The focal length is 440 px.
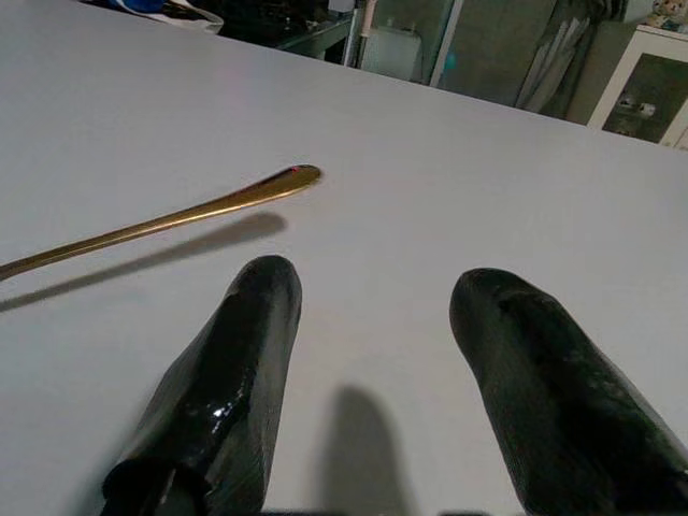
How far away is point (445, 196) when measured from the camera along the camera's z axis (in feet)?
0.906

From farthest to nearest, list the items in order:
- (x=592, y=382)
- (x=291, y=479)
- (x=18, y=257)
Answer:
1. (x=18, y=257)
2. (x=291, y=479)
3. (x=592, y=382)

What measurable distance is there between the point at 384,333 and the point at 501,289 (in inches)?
2.82

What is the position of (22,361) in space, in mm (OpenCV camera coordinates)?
(-88, 29, 119)

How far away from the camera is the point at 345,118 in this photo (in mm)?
375

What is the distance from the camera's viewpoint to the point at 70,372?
11.9cm

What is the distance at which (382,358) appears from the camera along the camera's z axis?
14.3 centimetres

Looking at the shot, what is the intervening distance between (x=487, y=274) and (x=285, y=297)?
0.145 ft

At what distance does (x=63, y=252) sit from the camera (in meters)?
0.139

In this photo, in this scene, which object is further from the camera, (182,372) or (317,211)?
(317,211)

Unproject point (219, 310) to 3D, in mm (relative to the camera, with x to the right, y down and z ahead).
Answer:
(-21, 9, 75)

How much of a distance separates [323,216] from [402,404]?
11.3 centimetres

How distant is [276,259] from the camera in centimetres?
10.2

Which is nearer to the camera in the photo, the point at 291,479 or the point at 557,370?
the point at 557,370

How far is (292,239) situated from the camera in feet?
0.644

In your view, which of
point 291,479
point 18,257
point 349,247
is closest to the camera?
point 291,479

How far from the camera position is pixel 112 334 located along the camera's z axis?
13.2 centimetres

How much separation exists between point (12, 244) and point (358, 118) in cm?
28.7

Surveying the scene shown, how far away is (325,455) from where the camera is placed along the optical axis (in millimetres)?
114

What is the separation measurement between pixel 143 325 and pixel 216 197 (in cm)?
9.0

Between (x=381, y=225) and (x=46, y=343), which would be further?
(x=381, y=225)

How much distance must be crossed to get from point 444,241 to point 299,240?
0.253 feet

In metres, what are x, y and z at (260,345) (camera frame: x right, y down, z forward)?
(-0.013, 0.014, 0.066)
